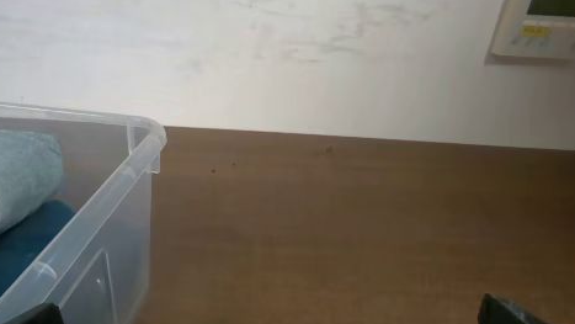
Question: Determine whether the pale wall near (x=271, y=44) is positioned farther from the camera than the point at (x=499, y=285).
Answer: yes

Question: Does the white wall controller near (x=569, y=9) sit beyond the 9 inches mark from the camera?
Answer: yes

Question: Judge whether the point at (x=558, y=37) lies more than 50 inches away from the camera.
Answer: no

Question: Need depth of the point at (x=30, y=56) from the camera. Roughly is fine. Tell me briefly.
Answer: Somewhere near 22 inches.

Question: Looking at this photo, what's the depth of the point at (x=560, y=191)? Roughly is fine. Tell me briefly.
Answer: Estimated at 22 inches.

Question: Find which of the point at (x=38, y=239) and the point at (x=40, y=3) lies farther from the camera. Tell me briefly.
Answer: The point at (x=40, y=3), I'd say.

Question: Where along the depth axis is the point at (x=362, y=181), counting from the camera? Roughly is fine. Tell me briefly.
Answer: I'd say 20 inches.

